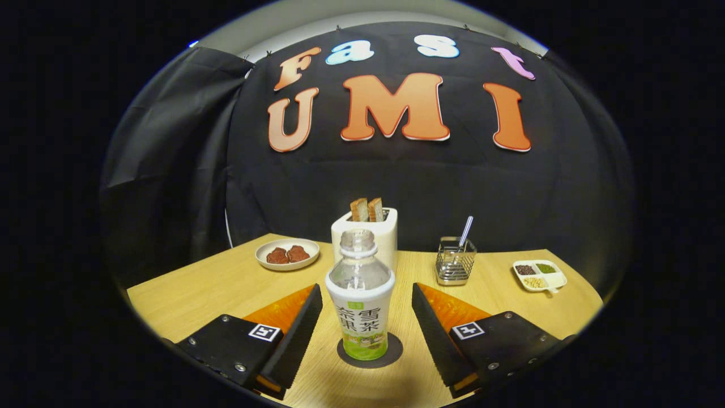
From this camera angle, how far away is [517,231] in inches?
17.32

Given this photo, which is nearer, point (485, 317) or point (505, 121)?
point (485, 317)

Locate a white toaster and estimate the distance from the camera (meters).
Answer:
(385, 233), 0.296 meters

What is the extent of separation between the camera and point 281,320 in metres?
0.09

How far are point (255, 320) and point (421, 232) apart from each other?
51.2 cm

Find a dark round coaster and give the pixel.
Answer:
(391, 353)

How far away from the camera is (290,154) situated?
1.987ft

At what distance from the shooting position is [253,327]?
6.7 centimetres

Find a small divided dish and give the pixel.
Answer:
[540, 275]

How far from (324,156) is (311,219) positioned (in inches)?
10.05

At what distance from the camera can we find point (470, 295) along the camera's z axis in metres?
0.28

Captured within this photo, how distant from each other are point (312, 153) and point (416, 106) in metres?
0.38

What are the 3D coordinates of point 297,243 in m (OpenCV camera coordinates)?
(-0.206, 0.108, 0.516)

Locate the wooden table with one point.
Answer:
(187, 294)

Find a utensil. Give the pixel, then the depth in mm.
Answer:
[456,260], 335 mm

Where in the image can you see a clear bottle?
(361, 294)

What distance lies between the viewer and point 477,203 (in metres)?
0.47

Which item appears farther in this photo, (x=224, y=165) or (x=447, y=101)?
(x=224, y=165)

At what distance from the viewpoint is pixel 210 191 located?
0.61 metres

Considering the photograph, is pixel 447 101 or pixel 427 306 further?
pixel 447 101

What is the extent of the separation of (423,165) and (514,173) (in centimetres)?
28.8

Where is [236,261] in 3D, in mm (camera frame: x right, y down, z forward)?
(-360, 159, 404)

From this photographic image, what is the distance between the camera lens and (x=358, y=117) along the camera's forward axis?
50.4 centimetres
